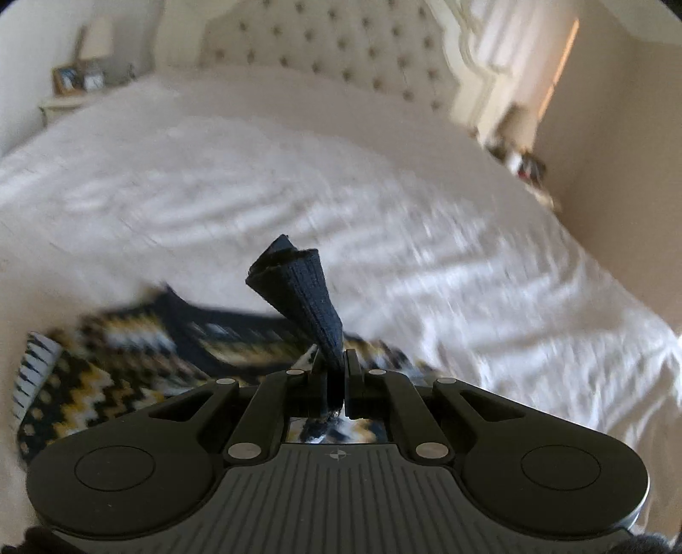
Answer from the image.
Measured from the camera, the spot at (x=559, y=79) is 125 centimetres away.
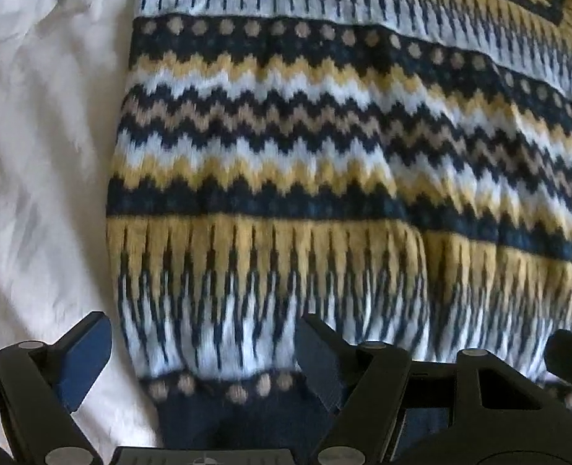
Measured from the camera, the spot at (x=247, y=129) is 26 centimetres away.
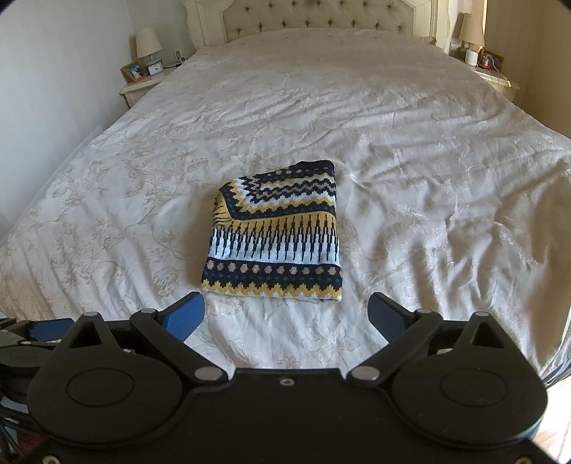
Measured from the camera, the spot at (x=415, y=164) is 52 centimetres away.
